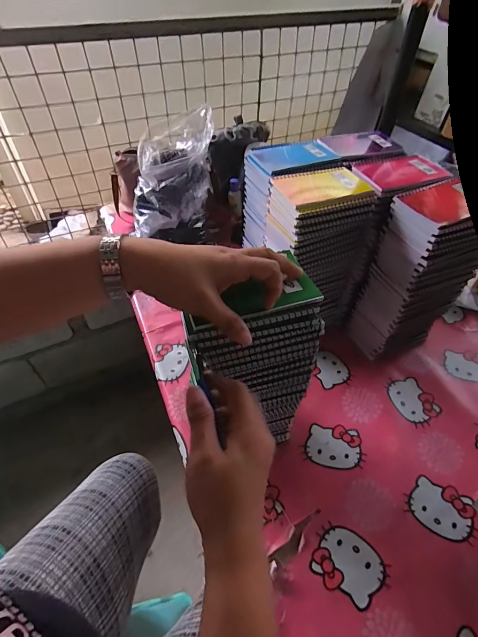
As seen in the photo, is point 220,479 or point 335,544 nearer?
point 220,479

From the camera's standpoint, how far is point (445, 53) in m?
0.921

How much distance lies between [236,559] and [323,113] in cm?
122.2

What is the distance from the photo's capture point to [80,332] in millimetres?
1152

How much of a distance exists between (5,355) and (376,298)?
1.106 m

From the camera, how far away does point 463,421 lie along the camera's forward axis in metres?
0.553

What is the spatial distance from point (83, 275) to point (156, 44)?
0.792 metres

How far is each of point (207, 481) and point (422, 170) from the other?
56.4 centimetres

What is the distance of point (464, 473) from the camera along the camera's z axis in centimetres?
49.9

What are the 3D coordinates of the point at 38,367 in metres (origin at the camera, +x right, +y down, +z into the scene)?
(-0.688, 0.169, 1.159)

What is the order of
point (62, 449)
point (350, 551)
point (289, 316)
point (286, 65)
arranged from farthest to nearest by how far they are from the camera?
point (62, 449) > point (286, 65) > point (350, 551) > point (289, 316)

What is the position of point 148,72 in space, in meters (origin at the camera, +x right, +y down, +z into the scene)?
(-0.219, -0.595, 0.818)

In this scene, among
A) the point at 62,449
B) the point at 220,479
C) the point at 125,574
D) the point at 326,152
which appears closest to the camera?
the point at 220,479

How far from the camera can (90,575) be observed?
454mm

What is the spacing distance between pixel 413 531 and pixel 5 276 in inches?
21.66

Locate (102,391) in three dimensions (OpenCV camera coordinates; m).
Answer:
(-0.529, 0.283, 1.310)

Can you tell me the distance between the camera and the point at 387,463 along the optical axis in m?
0.505

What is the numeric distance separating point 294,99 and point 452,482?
3.492 feet

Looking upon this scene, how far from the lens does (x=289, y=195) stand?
1.639ft

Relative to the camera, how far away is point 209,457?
9.93 inches

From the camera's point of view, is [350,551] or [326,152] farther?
[326,152]

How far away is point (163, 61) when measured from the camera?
0.815m

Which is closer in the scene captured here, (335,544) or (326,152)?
(335,544)
